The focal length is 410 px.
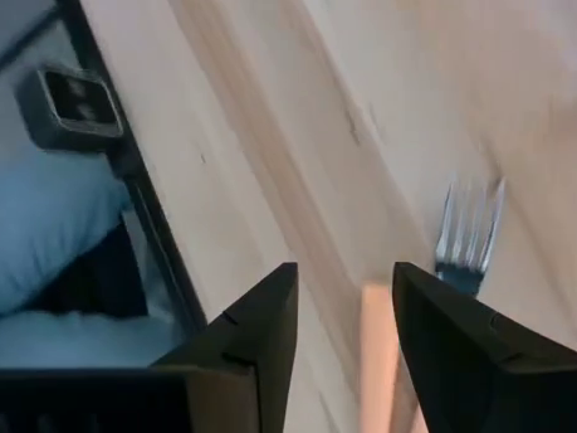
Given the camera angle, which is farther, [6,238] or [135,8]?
[6,238]

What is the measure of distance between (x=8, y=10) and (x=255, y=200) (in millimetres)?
1801

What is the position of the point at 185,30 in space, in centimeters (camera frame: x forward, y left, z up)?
(25.9, 6.4, 11.6)

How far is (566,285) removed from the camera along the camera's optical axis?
0.173m

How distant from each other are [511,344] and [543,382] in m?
0.015

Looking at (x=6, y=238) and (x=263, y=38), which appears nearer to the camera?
(x=263, y=38)

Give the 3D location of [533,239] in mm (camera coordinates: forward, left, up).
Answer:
(178, -111, -11)

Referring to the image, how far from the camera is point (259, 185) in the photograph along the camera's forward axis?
0.781ft

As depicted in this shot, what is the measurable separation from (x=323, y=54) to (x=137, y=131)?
0.134 meters

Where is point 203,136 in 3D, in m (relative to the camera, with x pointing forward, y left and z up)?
(0.254, 0.052, 0.049)

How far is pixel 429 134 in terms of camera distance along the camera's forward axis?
0.197 metres

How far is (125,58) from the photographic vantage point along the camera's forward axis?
0.919 ft

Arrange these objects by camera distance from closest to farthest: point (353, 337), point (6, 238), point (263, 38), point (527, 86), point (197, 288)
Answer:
1. point (527, 86)
2. point (353, 337)
3. point (263, 38)
4. point (197, 288)
5. point (6, 238)

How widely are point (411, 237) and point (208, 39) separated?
169 millimetres

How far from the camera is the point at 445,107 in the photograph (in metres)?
0.194

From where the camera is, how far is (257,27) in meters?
0.237

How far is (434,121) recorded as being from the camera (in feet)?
0.643

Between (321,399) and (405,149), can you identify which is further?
(321,399)

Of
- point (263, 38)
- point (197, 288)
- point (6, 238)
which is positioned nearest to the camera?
point (263, 38)

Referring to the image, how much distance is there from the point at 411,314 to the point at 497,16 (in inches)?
6.43

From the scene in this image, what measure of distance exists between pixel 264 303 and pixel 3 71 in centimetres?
181.4

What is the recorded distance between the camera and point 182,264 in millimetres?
261

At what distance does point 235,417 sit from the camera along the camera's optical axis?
0.160 feet
